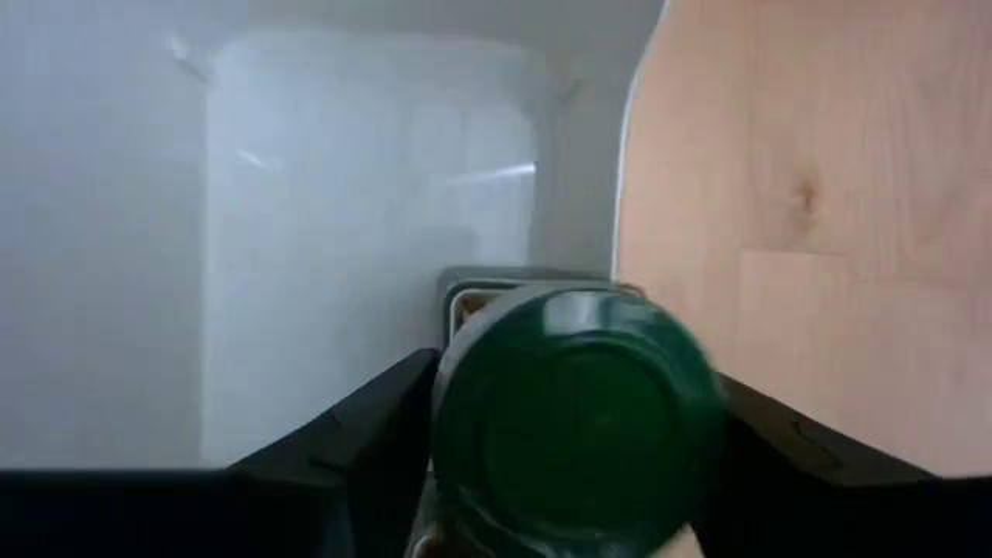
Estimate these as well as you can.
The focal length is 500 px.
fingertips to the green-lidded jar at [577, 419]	0.03 metres
